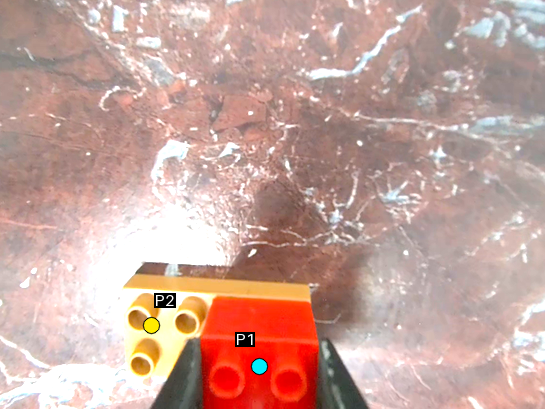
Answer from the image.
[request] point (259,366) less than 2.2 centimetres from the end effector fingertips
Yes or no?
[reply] yes
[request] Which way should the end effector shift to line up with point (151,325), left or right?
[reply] left
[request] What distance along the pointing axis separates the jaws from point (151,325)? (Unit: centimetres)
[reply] 1.4 centimetres
